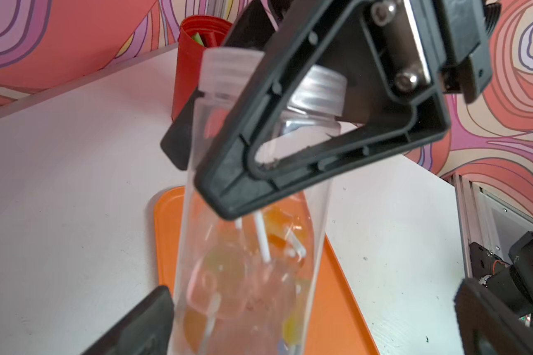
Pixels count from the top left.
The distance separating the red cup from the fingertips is 17.1 inches.
